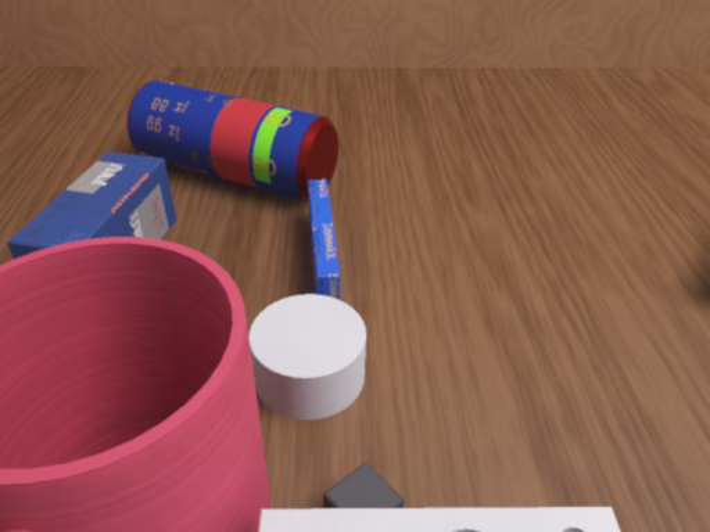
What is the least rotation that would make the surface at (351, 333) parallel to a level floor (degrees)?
0°
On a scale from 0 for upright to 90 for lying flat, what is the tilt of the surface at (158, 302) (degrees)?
0°
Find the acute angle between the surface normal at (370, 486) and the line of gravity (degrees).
0°
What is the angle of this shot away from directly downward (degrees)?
51°
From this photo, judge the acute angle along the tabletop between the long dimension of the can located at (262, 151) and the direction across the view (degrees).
25°
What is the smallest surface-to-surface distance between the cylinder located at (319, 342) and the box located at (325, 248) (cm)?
1.1 cm
